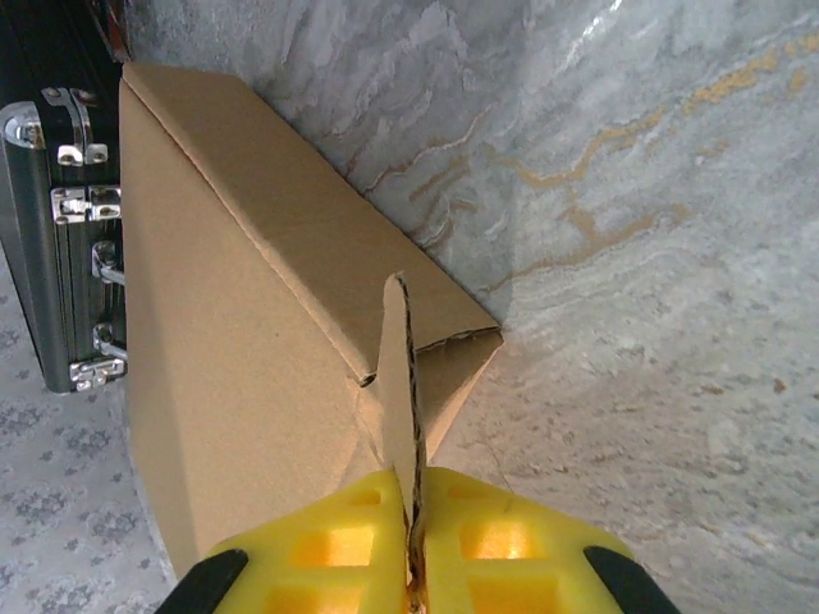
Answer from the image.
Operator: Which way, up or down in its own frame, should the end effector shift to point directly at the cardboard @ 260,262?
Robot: up
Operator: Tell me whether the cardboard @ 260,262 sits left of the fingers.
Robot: yes
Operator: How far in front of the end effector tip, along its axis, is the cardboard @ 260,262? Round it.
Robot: 4 cm
